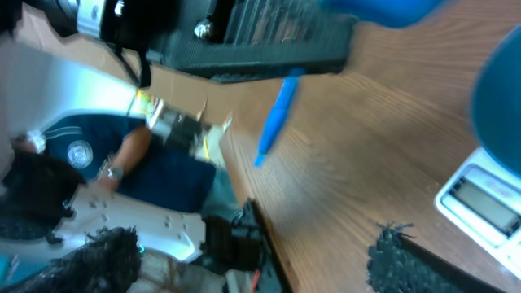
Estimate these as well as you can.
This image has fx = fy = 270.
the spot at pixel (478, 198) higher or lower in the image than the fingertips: higher
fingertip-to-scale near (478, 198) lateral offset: 8.9 inches right
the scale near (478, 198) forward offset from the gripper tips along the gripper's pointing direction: 6.0 inches
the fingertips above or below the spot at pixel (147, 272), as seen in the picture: above
